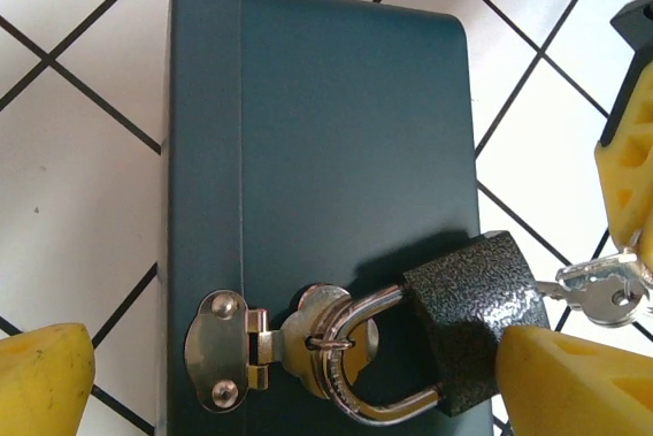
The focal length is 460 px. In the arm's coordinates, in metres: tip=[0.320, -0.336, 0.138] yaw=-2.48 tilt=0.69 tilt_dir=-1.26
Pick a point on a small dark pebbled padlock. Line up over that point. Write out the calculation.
Small dark pebbled padlock: at (471, 322)
Where the gripper would land: (294, 347)
Gap right in the image ~ 0.034 m
Gap up in the image ~ 0.005 m
Image right, in the arm's axes = (cos(yaw), sin(yaw)) = (cos(-2.48), sin(-2.48)) = (-0.789, -0.614)
Image up, in the arm's axes = (-sin(yaw), cos(yaw)) = (0.614, -0.789)
Move = gap right * image right + gap up * image up = 0.034 * (-0.789, -0.614) + 0.005 * (0.614, -0.789) = (-0.024, -0.025) m
Target = tip + move = (0.320, -0.336) + (-0.024, -0.025) = (0.296, -0.361) m
Length of the move = sqrt((-0.024)**2 + (-0.025)**2) = 0.035 m
Lined up before moving (within 0.02 m)? 0.035 >= 0.02, so no
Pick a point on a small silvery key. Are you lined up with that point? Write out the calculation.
Small silvery key: at (604, 295)
Where the gripper would land: (294, 347)
Gap right in the image ~ 0.086 m
Gap up in the image ~ 0.008 m
Image right, in the arm's axes = (cos(yaw), sin(yaw)) = (cos(-2.48), sin(-2.48)) = (-0.789, -0.614)
Image up, in the arm's axes = (-sin(yaw), cos(yaw)) = (0.614, -0.789)
Move = gap right * image right + gap up * image up = 0.086 * (-0.789, -0.614) + 0.008 * (0.614, -0.789) = (-0.063, -0.059) m
Target = tip + move = (0.320, -0.336) + (-0.063, -0.059) = (0.257, -0.395) m
Length of the move = sqrt((-0.063)**2 + (-0.059)**2) = 0.086 m
Lined up (within 0.02 m)? 0.086 >= 0.02, so no
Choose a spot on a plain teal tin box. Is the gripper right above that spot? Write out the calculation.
Plain teal tin box: at (348, 134)
Where the gripper would land: (294, 347)
Gap right in the image ~ 0.013 m
Gap up in the image ~ 0.046 m
Image right, in the arm's axes = (cos(yaw), sin(yaw)) = (cos(-2.48), sin(-2.48)) = (-0.789, -0.614)
Image up, in the arm's axes = (-sin(yaw), cos(yaw)) = (0.614, -0.789)
Move = gap right * image right + gap up * image up = 0.013 * (-0.789, -0.614) + 0.046 * (0.614, -0.789) = (0.018, -0.044) m
Target = tip + move = (0.320, -0.336) + (0.018, -0.044) = (0.338, -0.380) m
Length of the move = sqrt(0.018**2 + (-0.044)**2) = 0.048 m
Lined up (within 0.02 m)? 0.048 >= 0.02, so no
